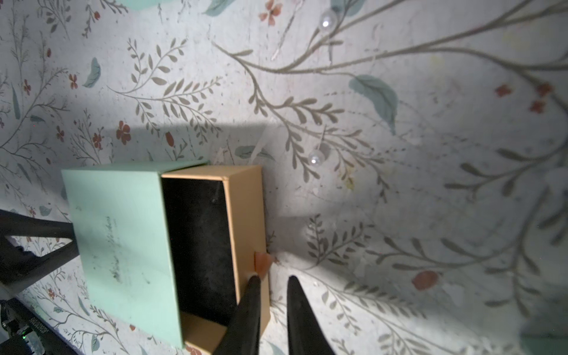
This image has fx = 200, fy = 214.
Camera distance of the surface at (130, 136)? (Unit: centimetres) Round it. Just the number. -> 15
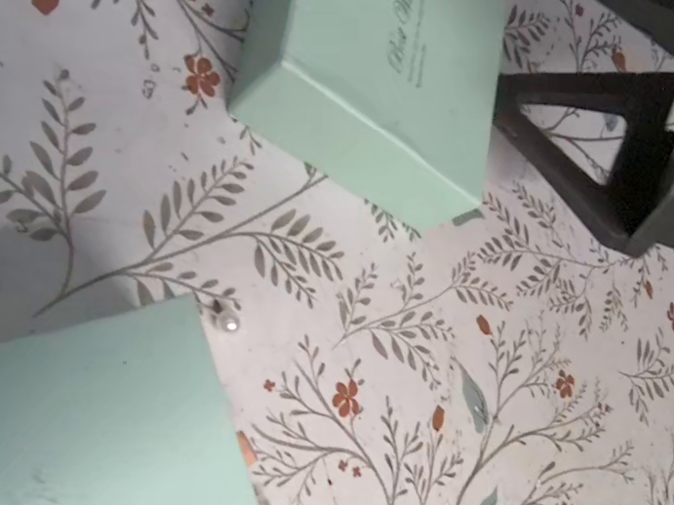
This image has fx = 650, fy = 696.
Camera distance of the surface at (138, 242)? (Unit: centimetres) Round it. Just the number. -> 21
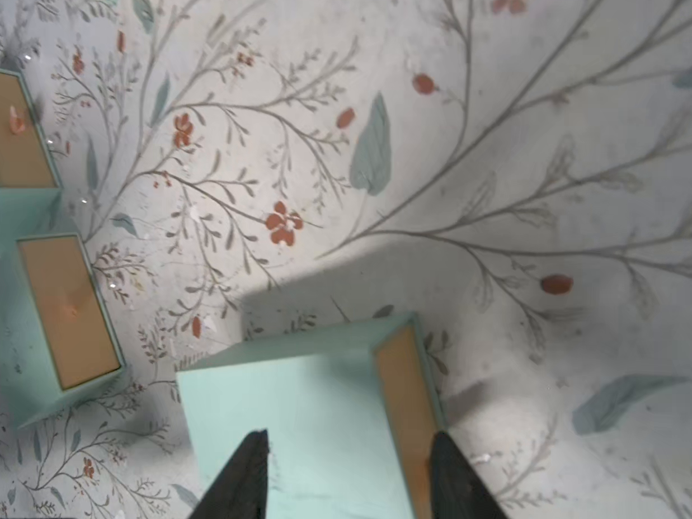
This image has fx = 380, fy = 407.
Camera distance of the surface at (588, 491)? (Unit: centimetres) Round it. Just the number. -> 11
